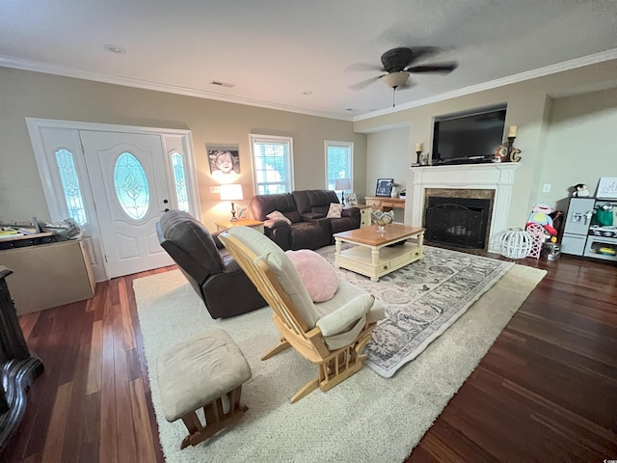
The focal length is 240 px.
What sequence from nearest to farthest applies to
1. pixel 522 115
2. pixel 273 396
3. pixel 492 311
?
pixel 273 396
pixel 492 311
pixel 522 115

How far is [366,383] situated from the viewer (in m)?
1.53

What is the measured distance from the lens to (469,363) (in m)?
1.68

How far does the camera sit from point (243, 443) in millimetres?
1217

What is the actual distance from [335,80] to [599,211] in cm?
412

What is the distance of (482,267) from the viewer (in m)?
3.25

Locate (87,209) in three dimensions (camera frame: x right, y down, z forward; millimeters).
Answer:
(-2967, -291, 3195)

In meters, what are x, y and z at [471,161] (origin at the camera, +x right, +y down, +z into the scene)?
(2.76, -1.18, 4.02)

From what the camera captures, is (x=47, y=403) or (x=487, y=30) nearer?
(x=47, y=403)

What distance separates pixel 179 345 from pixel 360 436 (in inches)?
43.8

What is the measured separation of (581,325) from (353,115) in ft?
17.2

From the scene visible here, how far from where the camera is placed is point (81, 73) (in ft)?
9.60

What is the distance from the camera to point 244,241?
1.30m

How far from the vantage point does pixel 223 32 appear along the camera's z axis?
2.21m

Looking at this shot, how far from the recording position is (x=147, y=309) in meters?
2.56

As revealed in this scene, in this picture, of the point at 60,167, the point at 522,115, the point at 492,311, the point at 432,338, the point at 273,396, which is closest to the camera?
the point at 273,396

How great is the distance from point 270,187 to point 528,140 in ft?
14.1

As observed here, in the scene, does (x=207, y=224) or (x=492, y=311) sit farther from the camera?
(x=207, y=224)

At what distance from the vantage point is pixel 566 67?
3076mm

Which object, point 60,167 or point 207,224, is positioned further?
point 207,224

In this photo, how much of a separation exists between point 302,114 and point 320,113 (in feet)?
1.56

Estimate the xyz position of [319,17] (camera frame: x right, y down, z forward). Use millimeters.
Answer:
(95, -1836, 2049)

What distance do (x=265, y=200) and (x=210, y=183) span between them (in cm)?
97
